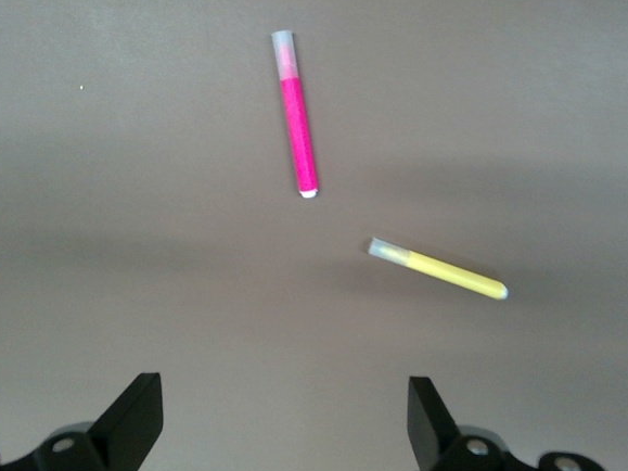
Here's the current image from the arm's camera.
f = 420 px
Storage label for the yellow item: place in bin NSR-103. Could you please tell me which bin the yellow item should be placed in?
Bin NSR-103
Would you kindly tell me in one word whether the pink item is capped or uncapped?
Capped
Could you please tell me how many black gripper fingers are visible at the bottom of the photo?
There are two black gripper fingers.
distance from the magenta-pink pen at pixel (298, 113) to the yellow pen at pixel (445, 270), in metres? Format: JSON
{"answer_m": 0.190}
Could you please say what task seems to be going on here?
Picking up markers
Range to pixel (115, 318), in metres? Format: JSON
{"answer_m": 0.421}
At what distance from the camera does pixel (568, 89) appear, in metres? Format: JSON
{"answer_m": 0.334}
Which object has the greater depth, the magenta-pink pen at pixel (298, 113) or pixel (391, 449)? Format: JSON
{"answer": "pixel (391, 449)"}
